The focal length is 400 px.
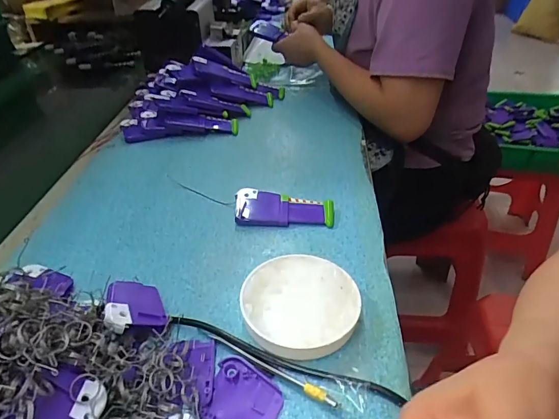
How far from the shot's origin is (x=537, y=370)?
0.726ft

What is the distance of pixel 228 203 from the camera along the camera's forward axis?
515mm

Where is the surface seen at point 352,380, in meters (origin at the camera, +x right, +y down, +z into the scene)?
(0.058, 0.137, 0.324)

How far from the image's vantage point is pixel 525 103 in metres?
1.209

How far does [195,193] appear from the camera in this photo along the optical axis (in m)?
0.543

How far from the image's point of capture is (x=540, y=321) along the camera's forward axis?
281 mm

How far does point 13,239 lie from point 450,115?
0.651 m

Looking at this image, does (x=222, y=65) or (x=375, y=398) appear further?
(x=222, y=65)

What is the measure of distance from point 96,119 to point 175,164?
597 mm

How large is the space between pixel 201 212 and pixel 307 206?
133mm

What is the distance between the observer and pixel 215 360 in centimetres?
34.7

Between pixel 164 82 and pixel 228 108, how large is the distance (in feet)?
0.429

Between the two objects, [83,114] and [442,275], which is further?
[442,275]

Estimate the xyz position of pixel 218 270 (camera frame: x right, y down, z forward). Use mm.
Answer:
(-65, 66, 434)

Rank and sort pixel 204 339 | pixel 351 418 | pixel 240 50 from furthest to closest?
pixel 240 50 → pixel 204 339 → pixel 351 418

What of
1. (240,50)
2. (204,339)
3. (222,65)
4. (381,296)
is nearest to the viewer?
(204,339)

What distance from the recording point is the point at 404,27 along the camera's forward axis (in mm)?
593

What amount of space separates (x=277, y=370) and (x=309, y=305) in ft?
0.211

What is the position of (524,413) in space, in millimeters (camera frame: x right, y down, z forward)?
(121, 101, 200)

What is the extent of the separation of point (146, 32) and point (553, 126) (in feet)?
3.663

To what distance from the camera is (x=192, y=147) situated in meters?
0.640

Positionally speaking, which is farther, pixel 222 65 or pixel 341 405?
pixel 222 65

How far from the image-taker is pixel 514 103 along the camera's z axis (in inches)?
47.14
